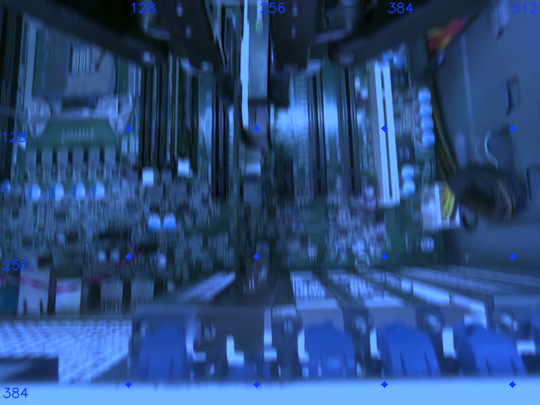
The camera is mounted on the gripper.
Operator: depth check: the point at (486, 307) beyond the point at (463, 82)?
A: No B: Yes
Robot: A: No
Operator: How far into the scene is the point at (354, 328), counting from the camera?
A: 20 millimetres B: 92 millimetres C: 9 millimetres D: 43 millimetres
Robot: B: 92 millimetres
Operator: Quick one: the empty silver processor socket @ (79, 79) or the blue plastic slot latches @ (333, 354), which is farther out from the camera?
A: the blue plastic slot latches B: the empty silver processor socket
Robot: B: the empty silver processor socket
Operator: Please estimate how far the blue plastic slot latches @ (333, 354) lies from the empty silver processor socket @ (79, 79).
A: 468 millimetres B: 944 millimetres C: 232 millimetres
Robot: C: 232 millimetres
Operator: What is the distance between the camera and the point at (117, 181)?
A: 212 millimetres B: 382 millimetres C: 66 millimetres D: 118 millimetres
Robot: A: 212 millimetres
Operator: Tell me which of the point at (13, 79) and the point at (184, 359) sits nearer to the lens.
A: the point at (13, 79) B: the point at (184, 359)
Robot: B: the point at (184, 359)
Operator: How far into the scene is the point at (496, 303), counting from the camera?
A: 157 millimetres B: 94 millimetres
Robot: B: 94 millimetres
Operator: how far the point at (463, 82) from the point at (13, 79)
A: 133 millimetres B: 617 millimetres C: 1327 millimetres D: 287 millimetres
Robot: D: 287 millimetres
